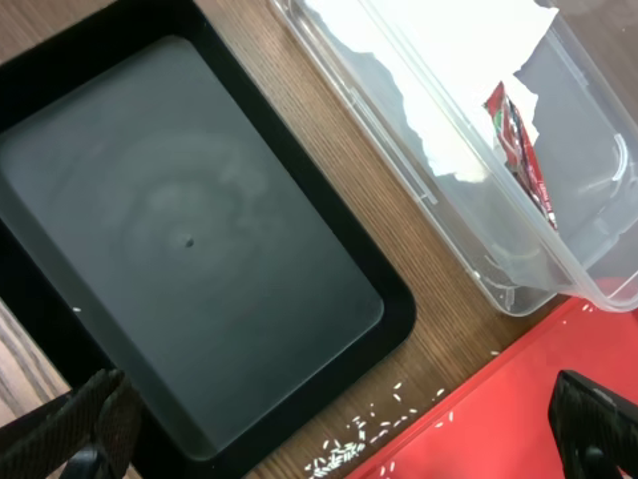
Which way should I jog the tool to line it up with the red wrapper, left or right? right
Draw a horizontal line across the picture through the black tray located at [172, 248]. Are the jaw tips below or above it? below
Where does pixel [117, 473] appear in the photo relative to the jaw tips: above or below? below
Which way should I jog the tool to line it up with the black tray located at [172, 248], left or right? left
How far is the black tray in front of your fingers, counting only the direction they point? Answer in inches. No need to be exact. ~7 in
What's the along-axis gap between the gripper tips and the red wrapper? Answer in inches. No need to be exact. ~8 in
